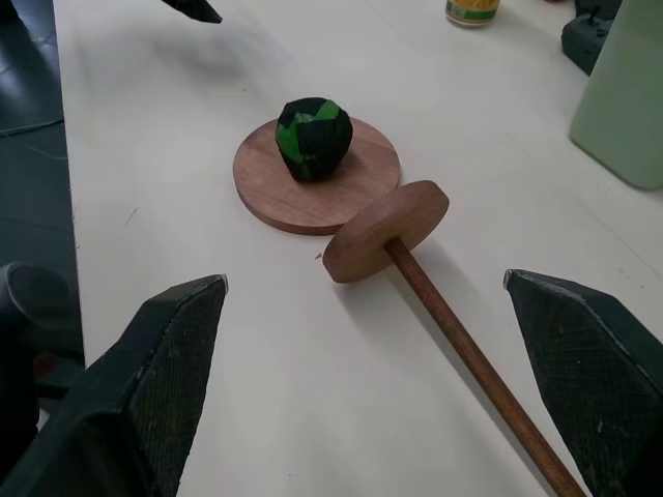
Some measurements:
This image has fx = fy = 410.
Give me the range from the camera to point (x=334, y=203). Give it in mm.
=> 317
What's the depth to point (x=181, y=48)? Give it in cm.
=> 46.2
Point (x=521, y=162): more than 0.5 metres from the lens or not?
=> no
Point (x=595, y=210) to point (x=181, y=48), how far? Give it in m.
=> 0.459
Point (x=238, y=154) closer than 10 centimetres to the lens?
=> no
